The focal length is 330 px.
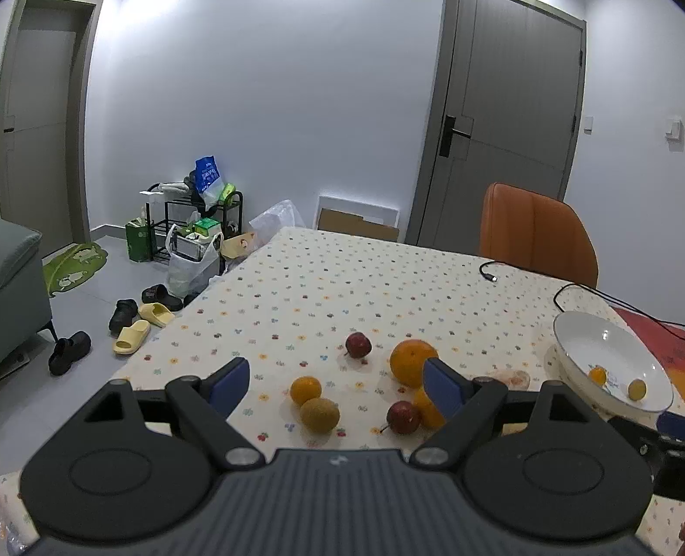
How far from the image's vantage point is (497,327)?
0.382 m

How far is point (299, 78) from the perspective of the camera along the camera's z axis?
153.6 cm

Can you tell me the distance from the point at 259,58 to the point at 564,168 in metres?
1.850

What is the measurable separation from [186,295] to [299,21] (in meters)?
1.673

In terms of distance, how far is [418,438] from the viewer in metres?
0.218

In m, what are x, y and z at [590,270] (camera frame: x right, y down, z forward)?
(0.701, -0.026, 0.718)

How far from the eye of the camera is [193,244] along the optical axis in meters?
1.557

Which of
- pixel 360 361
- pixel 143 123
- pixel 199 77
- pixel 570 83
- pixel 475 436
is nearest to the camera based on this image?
pixel 475 436

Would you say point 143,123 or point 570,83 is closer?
point 570,83

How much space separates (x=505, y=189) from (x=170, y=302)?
1.571m

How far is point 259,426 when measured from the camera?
210 millimetres

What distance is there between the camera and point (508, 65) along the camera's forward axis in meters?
1.307

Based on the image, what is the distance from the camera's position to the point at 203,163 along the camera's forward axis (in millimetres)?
1622

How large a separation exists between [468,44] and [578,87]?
70.2cm

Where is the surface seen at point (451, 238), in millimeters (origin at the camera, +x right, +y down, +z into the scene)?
(618, -224, 1760)

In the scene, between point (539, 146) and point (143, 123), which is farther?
point (143, 123)

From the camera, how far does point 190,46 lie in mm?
1504

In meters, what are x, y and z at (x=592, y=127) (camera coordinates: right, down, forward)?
(1.332, -0.810, 1.197)

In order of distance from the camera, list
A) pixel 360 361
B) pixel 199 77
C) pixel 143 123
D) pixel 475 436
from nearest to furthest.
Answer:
pixel 475 436
pixel 360 361
pixel 199 77
pixel 143 123

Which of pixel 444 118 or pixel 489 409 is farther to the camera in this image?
pixel 444 118

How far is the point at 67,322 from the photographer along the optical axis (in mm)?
1224

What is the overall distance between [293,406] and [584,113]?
2.013 metres

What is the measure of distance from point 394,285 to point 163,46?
7.523ft
